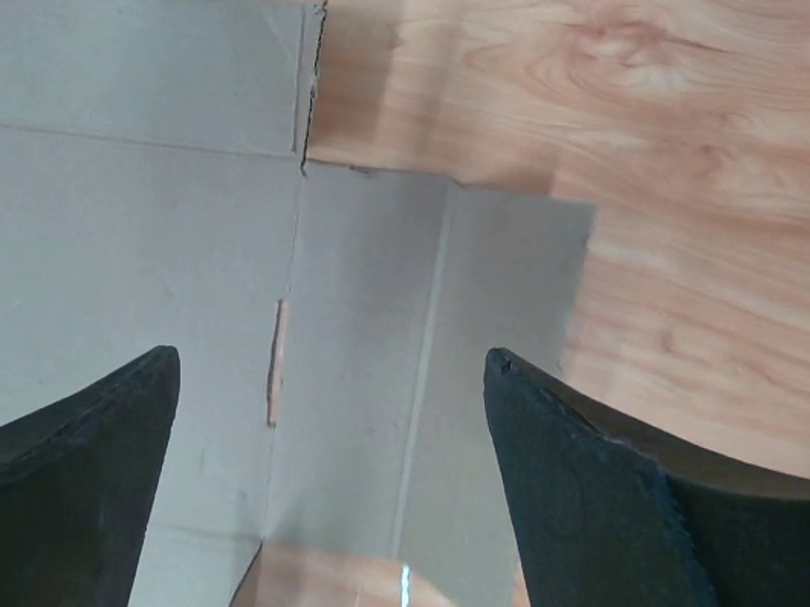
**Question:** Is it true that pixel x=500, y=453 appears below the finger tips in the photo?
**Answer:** yes

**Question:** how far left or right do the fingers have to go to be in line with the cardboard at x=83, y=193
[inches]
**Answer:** 4.1 left

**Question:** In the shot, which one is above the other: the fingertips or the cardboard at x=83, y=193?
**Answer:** the cardboard at x=83, y=193

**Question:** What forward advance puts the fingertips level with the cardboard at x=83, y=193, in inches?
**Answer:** 4.5

